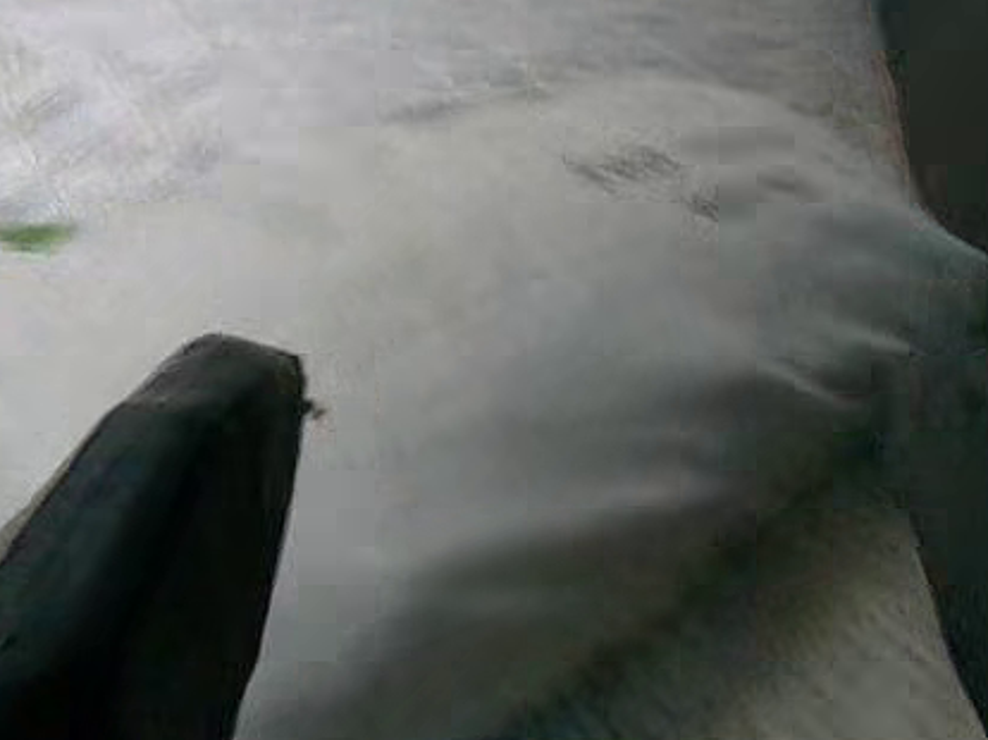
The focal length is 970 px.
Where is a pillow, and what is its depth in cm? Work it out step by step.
Position in the image: (593, 318)
Edges: (199, 197), (579, 662)
Span in the image = sqrt((579 - 199)^2 + (662 - 197)^2) = 601 px
Real span: about 27.7 cm
Depth = focal length * real span / span in the image = 970 * 27.7 / 601 = 44.7 cm
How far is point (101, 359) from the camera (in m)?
0.376
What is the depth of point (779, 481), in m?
0.479
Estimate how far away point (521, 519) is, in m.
0.364
